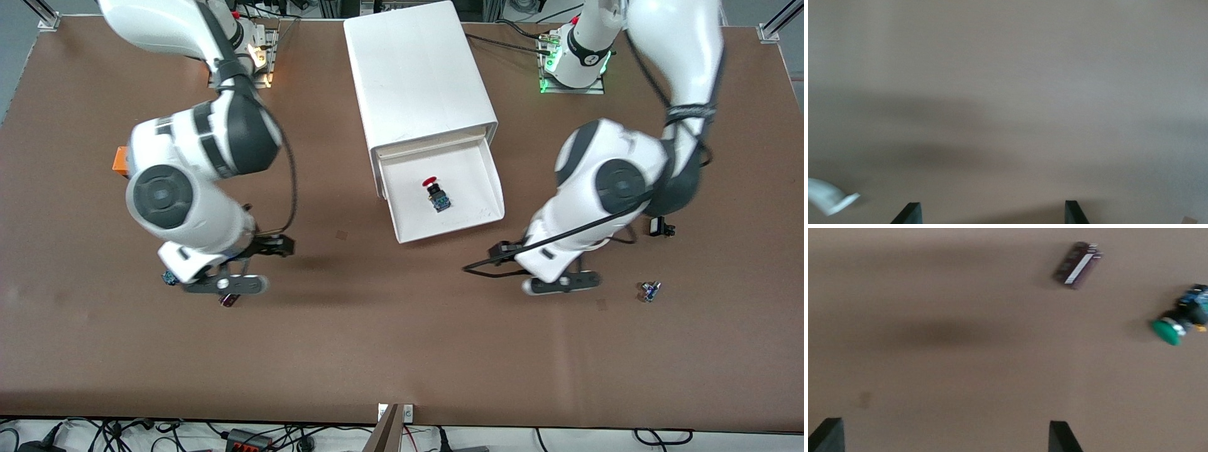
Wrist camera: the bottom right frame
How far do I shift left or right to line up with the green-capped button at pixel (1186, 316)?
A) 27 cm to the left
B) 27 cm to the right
B) 27 cm to the right
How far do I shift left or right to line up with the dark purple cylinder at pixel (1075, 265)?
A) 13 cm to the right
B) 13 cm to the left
A) 13 cm to the right
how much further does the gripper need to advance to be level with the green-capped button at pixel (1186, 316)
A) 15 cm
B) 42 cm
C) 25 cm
C) 25 cm
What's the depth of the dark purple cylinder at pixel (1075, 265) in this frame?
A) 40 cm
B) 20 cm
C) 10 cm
A) 40 cm
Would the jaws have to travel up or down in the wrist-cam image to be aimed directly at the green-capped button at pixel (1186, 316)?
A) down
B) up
B) up
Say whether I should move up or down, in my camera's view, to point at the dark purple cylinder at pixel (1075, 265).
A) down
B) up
B) up
